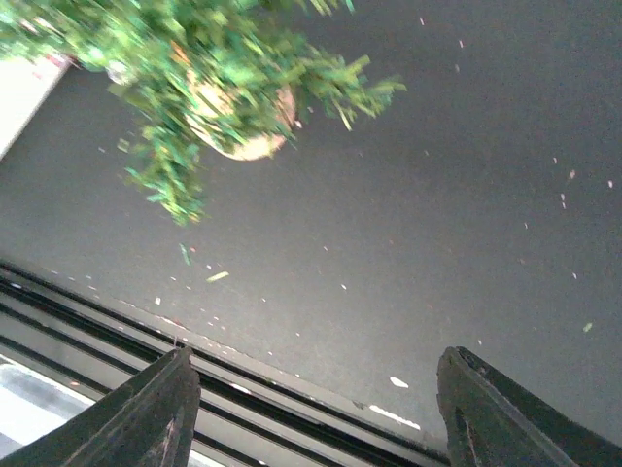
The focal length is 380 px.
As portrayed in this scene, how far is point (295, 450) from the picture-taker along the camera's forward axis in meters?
0.344

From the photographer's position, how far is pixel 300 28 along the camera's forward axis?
37.5 centimetres

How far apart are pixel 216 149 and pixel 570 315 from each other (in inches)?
13.81

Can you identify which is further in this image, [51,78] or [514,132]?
[51,78]

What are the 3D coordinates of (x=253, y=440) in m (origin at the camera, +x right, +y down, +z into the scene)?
(-0.050, 0.191, 0.352)

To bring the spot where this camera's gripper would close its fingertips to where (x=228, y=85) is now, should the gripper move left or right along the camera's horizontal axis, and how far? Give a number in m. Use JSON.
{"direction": "left", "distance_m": 0.033}

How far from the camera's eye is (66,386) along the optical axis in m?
0.382

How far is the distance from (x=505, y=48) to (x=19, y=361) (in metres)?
0.570

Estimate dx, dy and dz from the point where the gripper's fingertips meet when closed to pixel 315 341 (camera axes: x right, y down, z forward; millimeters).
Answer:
(5, 64, 254)

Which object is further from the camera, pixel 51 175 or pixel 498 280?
pixel 51 175

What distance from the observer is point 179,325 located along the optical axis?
0.372 metres

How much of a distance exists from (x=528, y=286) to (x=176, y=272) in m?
0.324

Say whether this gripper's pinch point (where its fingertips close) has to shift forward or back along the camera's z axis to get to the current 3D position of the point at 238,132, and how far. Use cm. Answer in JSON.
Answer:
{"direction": "forward", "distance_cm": 5.5}

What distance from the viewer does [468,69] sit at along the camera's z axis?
13.64 inches

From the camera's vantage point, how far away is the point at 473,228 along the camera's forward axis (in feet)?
1.100

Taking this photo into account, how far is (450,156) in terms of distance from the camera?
343mm

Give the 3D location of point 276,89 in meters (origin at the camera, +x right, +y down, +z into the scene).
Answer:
(-0.013, -0.064, 0.166)

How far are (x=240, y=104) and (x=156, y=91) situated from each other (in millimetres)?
55

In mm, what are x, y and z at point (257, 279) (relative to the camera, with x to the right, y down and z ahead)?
(-48, 43, 362)

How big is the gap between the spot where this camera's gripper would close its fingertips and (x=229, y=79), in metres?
0.111

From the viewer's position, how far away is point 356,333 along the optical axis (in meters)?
0.344

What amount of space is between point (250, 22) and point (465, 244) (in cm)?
26.9

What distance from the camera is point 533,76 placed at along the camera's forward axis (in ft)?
1.106

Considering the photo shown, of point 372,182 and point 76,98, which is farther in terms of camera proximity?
point 76,98

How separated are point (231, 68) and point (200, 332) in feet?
0.937
